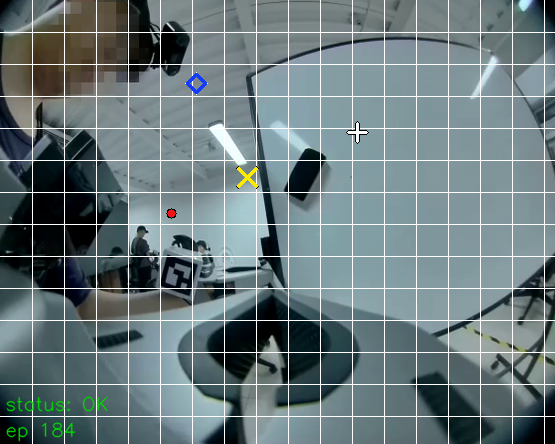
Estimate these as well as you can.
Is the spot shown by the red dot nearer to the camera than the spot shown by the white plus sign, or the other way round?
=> The spot shown by the white plus sign.
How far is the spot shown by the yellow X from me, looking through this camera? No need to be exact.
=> Approximately 333 centimeters.
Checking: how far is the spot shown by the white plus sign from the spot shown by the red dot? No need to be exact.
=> Approximately 422 centimeters.
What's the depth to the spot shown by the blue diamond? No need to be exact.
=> Approximately 118 centimeters.
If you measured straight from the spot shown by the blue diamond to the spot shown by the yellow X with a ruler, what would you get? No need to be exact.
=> Approximately 223 centimeters.
